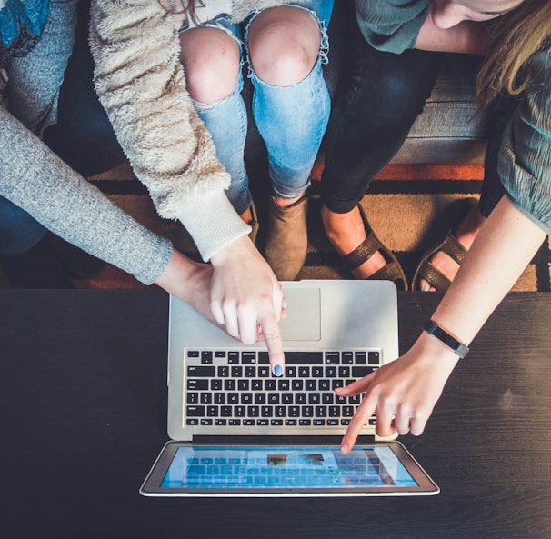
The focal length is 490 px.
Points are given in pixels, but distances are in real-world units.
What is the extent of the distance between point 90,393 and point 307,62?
61 centimetres

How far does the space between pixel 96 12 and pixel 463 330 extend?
2.28 feet

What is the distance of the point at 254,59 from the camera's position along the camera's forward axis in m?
0.80

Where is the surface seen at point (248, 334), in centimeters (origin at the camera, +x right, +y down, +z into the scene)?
(-4, 9, 68)

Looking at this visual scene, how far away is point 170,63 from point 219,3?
0.17m

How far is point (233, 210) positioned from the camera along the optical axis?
727 mm

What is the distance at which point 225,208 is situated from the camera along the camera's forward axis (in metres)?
0.71

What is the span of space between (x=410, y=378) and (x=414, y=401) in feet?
0.10

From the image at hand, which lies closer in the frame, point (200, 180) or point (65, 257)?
point (200, 180)

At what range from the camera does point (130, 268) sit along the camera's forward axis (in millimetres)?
717

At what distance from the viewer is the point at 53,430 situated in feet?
2.34

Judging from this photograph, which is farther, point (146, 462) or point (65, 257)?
point (65, 257)

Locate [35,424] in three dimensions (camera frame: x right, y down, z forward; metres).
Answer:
(-0.35, 0.22, 0.72)

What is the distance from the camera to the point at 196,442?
71 cm

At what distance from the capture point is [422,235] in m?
1.30

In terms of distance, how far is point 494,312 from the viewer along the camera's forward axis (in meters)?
0.73

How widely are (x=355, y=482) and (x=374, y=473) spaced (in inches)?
1.4

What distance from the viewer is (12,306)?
2.40 ft

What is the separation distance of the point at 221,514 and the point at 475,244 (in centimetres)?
52

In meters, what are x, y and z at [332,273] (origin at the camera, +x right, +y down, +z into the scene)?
(0.15, 0.01, 1.29)
